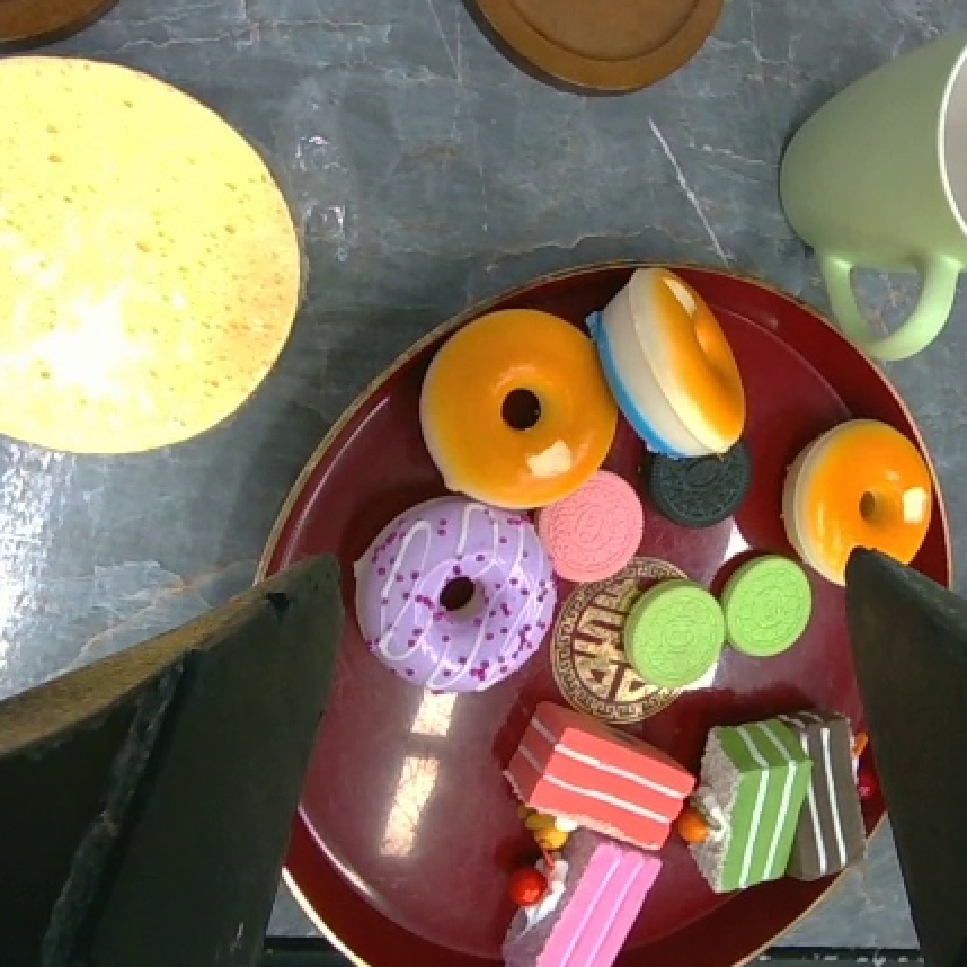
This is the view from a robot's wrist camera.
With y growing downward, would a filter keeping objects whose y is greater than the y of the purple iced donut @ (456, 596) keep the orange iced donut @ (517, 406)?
no
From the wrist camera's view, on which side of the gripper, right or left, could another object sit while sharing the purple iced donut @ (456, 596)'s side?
left
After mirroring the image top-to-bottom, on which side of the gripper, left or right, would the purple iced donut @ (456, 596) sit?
left
